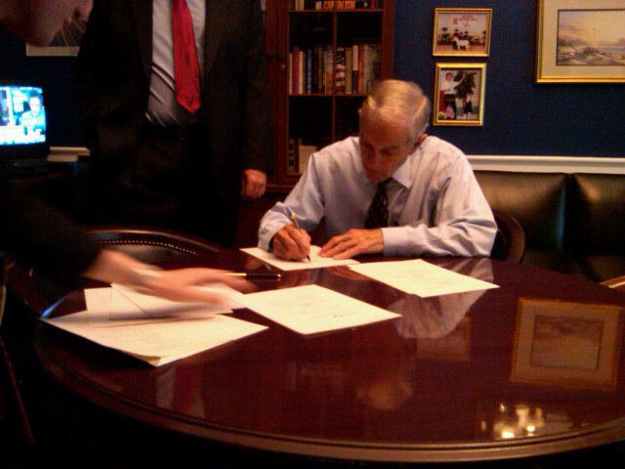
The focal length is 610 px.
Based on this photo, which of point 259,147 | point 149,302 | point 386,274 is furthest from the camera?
point 259,147

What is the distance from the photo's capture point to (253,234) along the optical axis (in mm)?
3236

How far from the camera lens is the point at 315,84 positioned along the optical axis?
10.7ft

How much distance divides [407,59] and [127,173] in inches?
75.3

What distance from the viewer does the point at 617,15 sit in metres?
3.34

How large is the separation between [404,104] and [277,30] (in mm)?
1594

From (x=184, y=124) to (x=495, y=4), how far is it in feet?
6.78

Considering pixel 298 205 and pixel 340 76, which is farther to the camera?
pixel 340 76

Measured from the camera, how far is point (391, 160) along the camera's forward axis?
1.82 meters

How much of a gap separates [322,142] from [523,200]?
1.11 metres

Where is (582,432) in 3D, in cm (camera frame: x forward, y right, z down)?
(63, 28, 20)

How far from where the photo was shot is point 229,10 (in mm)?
2275

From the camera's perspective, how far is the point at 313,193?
2.06 m

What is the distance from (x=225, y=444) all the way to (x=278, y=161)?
9.00 ft

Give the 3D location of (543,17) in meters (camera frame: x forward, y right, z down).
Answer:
(3.36, 1.26, -1.19)

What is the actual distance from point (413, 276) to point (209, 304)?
1.72ft

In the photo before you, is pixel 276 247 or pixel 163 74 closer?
pixel 276 247

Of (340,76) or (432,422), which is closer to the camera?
(432,422)

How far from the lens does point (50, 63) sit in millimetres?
3822

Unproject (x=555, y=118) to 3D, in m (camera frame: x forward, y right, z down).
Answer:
(3.45, 1.37, -0.65)

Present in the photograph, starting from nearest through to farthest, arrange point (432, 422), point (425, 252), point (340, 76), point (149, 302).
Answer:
point (432, 422)
point (149, 302)
point (425, 252)
point (340, 76)

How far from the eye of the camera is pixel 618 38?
335 centimetres

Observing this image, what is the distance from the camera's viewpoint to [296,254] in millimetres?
1525
